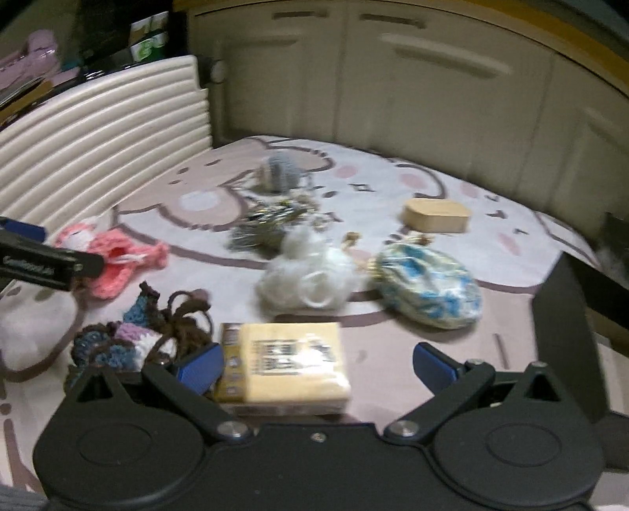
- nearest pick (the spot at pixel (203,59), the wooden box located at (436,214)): wooden box located at (436,214)
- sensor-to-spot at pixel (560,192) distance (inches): 14
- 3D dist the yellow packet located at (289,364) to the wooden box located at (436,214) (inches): 9
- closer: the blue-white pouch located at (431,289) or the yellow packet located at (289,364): yellow packet
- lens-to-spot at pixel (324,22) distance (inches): 14
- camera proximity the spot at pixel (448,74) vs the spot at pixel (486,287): spot at pixel (486,287)
